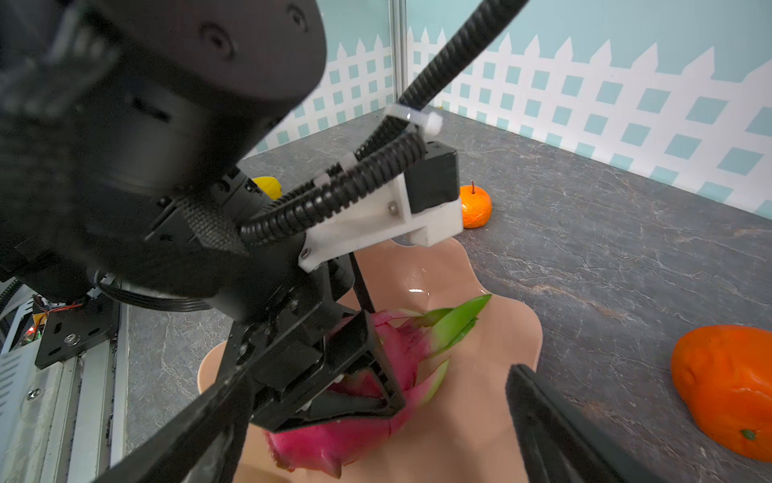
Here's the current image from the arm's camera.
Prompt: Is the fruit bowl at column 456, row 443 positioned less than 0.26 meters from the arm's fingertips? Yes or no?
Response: yes

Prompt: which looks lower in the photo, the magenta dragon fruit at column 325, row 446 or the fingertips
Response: In the photo, the magenta dragon fruit at column 325, row 446 appears lower than the fingertips.

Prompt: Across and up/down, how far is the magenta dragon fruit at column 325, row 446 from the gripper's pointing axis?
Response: It's 0.030 meters to the left and 0.091 meters down in the gripper's frame.

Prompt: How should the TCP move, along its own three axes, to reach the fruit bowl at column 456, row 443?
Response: In the end effector's own frame, reaching the fruit bowl at column 456, row 443 takes a move of 0.058 meters to the right, 0.129 meters down and 0.047 meters forward.

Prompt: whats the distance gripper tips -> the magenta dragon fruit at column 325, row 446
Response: 0.100 meters, roughly.

